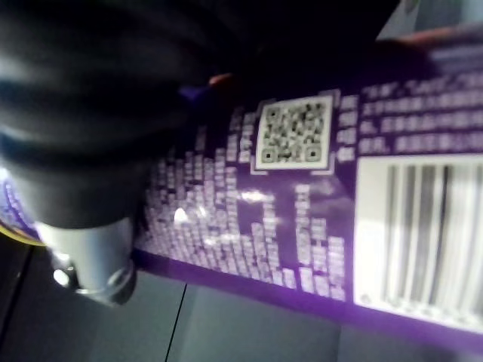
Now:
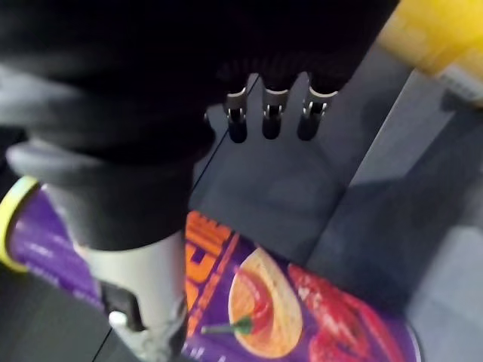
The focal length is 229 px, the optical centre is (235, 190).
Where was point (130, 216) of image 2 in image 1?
on the gripper
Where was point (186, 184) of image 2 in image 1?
on the gripper
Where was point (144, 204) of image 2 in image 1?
on the gripper
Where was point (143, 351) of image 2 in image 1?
moved
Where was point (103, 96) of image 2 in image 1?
on the gripper
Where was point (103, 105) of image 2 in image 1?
on the gripper
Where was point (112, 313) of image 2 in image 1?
on the gripper
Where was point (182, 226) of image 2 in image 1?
on the gripper
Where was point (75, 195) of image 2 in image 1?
on the gripper
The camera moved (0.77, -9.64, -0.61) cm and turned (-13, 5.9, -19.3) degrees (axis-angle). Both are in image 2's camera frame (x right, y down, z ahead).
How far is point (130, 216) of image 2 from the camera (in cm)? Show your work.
Same point in image 1: it moves with the camera, so can't triangulate
Estimated depth ≈ 5.6 cm
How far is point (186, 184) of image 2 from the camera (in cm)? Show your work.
Same point in image 1: it moves with the camera, so can't triangulate
Estimated depth ≈ 6.3 cm
